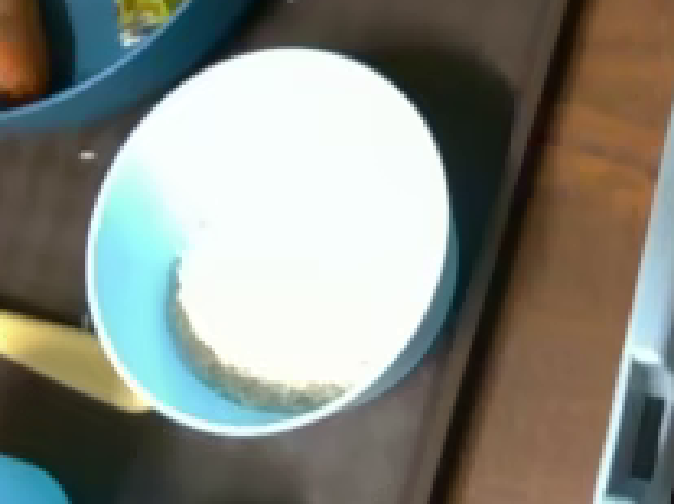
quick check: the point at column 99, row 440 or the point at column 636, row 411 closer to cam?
point at column 636, row 411
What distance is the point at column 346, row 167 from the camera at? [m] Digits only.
0.358
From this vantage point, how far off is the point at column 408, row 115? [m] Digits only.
0.319
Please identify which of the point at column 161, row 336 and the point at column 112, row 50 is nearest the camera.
point at column 161, row 336
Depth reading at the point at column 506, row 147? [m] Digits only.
0.352
